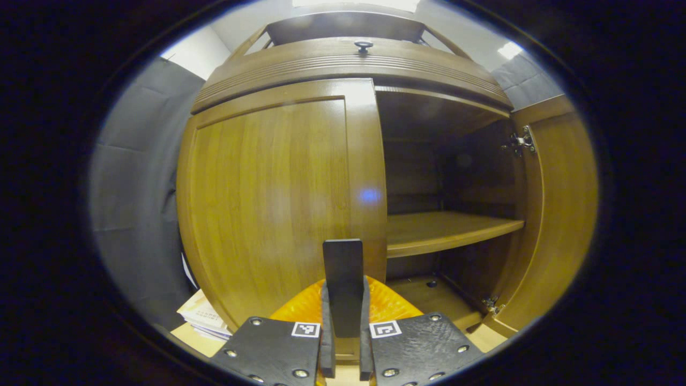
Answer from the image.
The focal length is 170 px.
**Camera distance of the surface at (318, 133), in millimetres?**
138 millimetres

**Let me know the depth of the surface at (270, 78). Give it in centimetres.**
14.6 centimetres

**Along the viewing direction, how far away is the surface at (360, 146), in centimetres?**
13.6 centimetres

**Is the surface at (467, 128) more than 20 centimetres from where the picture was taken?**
yes

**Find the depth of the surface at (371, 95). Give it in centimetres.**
13.3 centimetres

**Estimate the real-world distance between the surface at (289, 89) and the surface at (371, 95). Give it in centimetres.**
8.2 centimetres

